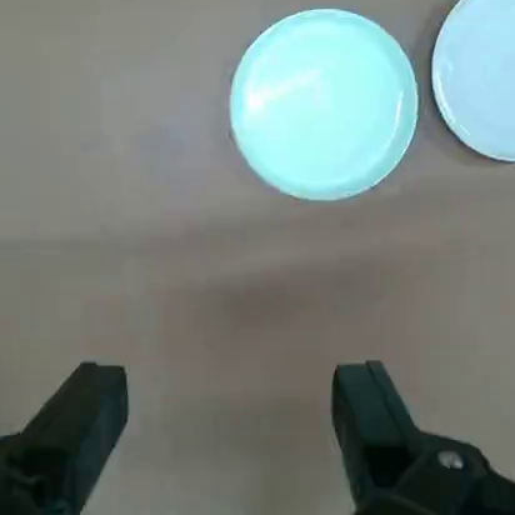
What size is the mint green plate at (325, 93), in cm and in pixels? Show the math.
Actual span ≈ 18.8 cm
Edges: (323, 10), (323, 199)
Span in pixels = 199 − 10 = 189 px
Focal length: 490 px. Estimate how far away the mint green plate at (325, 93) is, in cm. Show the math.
Depth = focal length × actual span / span in pixels = 490 × 18.8 / 189 = 48.7 cm
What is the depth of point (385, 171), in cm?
49.7
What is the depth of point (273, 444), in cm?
54.4
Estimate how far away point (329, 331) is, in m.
0.526
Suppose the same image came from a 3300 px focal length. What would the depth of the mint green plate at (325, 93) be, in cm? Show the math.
Depth = focal length × actual span / span in pixels = 3300 × 18.8 / 189 = 328.3 cm
